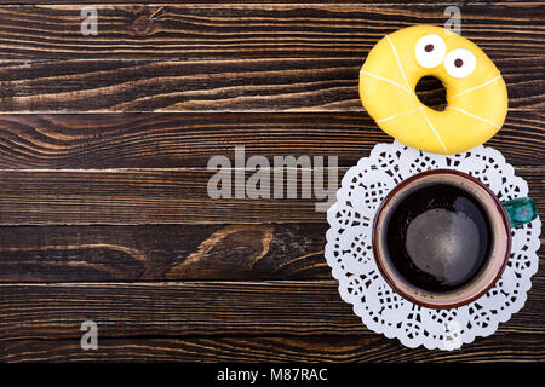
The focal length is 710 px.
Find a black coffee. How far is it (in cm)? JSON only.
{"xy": [437, 237], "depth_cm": 46.3}
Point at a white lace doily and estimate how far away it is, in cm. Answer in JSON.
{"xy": [368, 275], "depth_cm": 47.5}
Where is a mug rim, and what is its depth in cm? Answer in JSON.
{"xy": [488, 258], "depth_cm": 45.2}
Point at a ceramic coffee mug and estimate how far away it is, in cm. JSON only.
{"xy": [445, 237], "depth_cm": 46.3}
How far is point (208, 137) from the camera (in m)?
0.495
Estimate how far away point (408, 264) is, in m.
0.460
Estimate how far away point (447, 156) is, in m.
0.478
